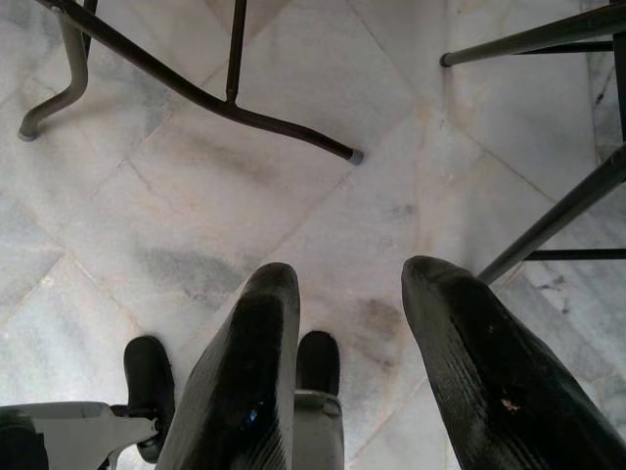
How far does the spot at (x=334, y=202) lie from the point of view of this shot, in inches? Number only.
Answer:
26.9
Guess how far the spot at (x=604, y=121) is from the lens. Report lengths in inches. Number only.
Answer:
27.1
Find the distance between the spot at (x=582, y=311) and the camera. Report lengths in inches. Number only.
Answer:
25.1
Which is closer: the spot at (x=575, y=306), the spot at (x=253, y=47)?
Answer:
spot at (x=575, y=306)
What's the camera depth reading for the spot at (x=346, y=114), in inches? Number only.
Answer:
27.9
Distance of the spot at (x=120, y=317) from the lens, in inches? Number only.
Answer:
26.4
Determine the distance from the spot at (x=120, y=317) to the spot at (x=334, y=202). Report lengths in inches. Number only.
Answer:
16.3
